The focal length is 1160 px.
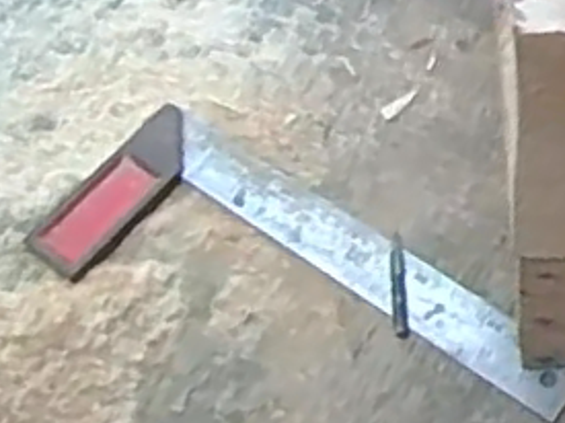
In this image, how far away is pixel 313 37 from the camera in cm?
73.8

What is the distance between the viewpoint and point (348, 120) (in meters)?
0.701

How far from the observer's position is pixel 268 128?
709mm

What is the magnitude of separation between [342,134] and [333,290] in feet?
0.336

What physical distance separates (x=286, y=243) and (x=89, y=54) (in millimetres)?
198

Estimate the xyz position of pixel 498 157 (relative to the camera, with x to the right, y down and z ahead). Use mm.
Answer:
(125, -31, 665)

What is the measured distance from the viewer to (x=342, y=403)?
61.5cm

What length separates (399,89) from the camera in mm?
705

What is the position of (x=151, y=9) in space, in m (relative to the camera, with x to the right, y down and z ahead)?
(-0.085, -0.133, 0.773)

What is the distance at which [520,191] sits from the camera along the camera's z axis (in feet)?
1.486

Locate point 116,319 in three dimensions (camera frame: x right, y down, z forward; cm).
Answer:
(-8.9, 5.8, 66.0)

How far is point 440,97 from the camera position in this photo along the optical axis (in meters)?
0.697

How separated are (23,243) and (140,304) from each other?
0.271 ft

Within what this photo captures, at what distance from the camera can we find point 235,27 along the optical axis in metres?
0.754

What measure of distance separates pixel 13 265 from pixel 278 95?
18.2 cm

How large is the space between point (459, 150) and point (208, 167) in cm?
14.9

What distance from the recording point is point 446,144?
678 millimetres
